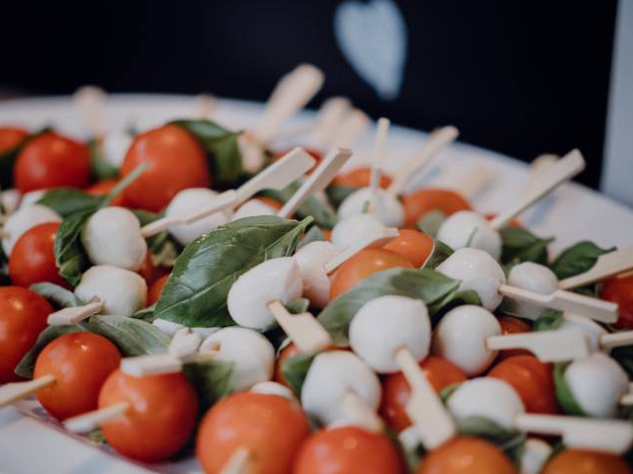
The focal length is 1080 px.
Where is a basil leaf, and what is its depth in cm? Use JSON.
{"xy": [223, 268], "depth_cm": 31.3}
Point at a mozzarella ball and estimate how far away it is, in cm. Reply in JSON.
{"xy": [390, 331], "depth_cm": 27.9}
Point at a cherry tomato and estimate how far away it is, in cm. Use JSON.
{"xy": [149, 415], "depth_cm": 28.5}
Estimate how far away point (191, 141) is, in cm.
38.5
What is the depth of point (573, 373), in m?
0.280
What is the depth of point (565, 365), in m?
0.286
